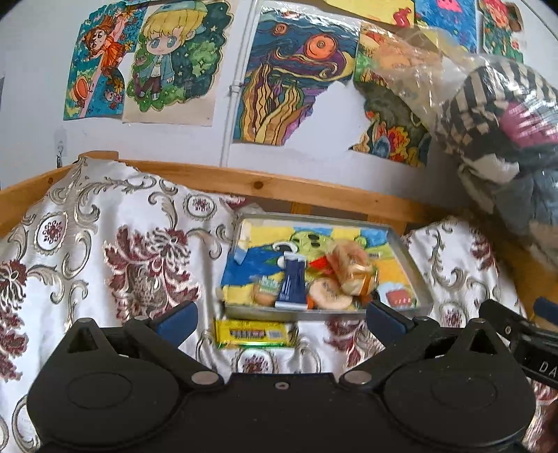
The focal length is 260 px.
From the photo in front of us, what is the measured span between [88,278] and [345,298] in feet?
1.257

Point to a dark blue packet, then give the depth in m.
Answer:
(291,284), 0.402 m

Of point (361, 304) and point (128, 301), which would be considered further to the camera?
point (361, 304)

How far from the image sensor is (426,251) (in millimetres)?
512

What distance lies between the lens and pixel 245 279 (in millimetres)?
424

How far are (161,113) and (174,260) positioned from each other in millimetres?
423

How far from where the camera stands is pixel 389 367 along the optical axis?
0.062 m

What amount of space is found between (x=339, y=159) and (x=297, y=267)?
328mm

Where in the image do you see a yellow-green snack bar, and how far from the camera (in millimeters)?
(253,335), 355 millimeters

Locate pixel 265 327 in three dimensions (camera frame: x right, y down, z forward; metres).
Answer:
(-0.024, 0.130, 0.375)

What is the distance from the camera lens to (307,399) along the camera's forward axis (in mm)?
53

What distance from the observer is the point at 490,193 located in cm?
42.2

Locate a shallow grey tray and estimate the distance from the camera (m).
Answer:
[417,279], 0.453 m

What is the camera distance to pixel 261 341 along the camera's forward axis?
346 mm

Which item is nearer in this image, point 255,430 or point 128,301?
point 255,430

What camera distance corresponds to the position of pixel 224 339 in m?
0.335

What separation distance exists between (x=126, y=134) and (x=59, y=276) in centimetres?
45.7

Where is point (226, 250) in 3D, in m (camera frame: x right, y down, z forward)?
(-0.096, 0.017, 0.442)

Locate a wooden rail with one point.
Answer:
[279,188]

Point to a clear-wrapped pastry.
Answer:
(351,267)

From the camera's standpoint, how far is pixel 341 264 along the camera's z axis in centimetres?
40.8
